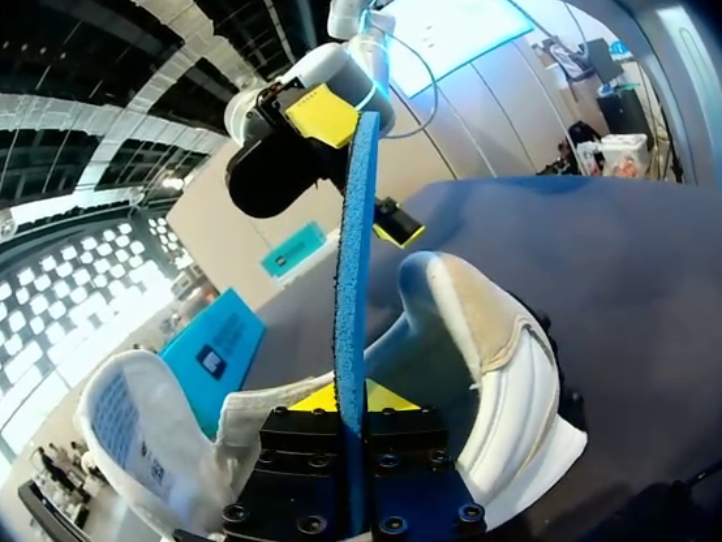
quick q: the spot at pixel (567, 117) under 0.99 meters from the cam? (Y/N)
N
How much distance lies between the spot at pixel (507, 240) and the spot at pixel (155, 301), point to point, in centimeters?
That's roughly 748.2 centimeters.
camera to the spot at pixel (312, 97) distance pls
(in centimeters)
About 12.2 centimeters from the camera.
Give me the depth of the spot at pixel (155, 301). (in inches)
216.5 inches or so.
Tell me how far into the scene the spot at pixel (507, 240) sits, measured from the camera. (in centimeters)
29.9 centimeters or so.
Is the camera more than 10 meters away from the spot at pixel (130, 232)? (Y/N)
N
